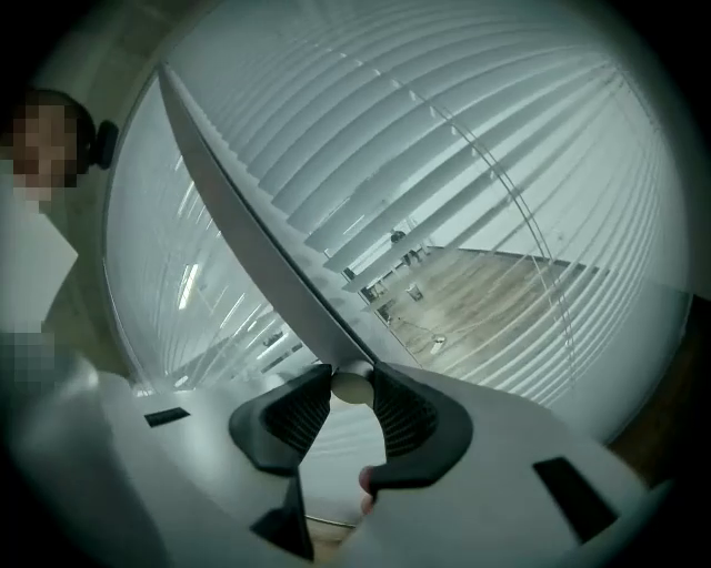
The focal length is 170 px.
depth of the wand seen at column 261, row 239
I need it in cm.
10.5 centimeters.
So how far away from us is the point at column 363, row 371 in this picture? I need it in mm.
99 millimeters.
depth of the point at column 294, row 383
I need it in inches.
2.9 inches.
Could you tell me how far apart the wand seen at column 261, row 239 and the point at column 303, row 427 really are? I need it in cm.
11.8 centimeters.
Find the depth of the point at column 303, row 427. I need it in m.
0.069 meters.
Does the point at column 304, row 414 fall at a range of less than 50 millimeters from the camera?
Nope.
